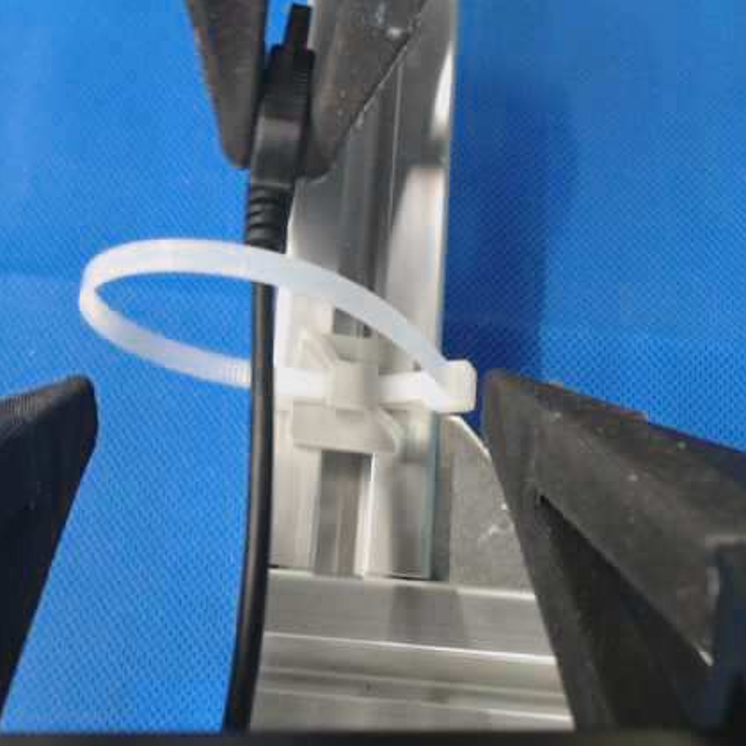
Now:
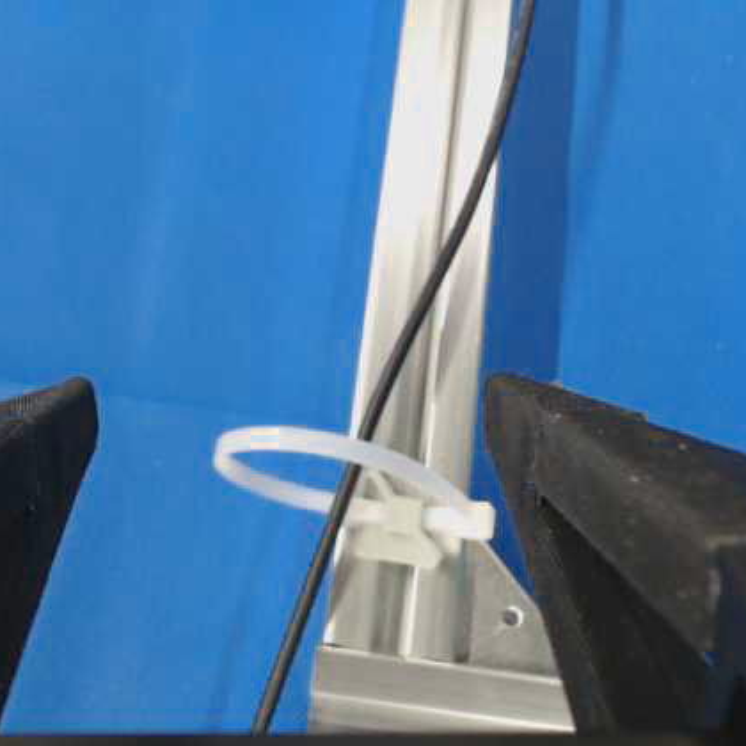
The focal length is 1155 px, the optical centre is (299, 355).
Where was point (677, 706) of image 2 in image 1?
on the gripper
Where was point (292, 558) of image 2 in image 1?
[212, 464]
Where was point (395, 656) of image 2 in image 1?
[351, 577]
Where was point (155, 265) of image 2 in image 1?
[27, 108]
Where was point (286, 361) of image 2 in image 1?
[198, 219]
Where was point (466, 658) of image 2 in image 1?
[444, 574]
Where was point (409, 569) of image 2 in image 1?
[363, 459]
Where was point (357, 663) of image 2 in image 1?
[305, 589]
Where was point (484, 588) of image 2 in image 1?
[464, 481]
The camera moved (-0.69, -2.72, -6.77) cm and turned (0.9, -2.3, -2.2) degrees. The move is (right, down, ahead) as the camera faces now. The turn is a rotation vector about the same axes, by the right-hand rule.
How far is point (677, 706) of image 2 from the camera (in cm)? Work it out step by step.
In image 1: it moves with the camera, so can't triangulate
Estimated depth ~ 11.6 cm
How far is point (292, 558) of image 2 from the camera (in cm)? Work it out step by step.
In image 1: (212, 464)
Lens distortion: small
With the camera's turn undone = (212, 464) rotated by (-0.9, 2.3, 2.2) degrees = (254, 480)
Parallax in y = 480 - 558 = -78 px
Pixels from centre = 480 - 355 = 125 px
Depth = (focal length * move down - pixels from centre * move ahead) / parallax = (1155 * (-2.72) - 125 * (-6.77)) / (-78) = (-3141.6 - (-846.25)) / (-78) = -2295.35 / (-78) = 29.4 cm
